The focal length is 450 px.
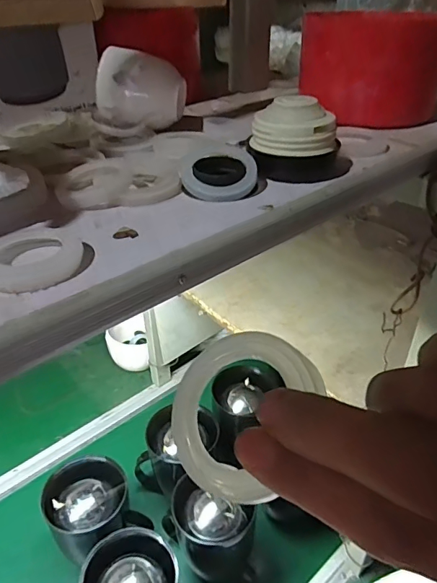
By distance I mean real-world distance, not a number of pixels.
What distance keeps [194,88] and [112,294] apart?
1.474 ft

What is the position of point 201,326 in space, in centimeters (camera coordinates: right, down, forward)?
(-4.4, 9.0, 115.5)

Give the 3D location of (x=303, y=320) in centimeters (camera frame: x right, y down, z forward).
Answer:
(16.3, 5.4, 85.2)

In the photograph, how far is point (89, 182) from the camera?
348 mm

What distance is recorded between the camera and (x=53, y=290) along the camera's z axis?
235 millimetres

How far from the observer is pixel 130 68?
43.4 cm

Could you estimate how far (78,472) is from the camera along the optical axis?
729 mm

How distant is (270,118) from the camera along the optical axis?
34.6 centimetres

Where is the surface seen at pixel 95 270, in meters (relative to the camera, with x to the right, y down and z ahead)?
(-0.070, -0.012, 0.256)

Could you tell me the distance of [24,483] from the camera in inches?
35.97

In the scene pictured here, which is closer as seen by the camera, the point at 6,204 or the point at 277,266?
the point at 6,204

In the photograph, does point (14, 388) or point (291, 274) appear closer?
point (291, 274)

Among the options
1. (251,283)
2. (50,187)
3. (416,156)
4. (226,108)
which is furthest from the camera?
(251,283)

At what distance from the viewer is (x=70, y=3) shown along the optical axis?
430mm

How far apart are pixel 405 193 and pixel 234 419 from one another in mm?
554

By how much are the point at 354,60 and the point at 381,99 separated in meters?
0.05

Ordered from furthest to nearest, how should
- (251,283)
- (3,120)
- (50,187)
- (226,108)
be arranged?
1. (251,283)
2. (226,108)
3. (3,120)
4. (50,187)

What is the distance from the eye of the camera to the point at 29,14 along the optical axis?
0.41 metres

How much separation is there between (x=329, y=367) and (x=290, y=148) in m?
0.48

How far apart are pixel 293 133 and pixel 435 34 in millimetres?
226

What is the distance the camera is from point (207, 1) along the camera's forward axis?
561 millimetres

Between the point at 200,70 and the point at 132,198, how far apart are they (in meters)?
0.36
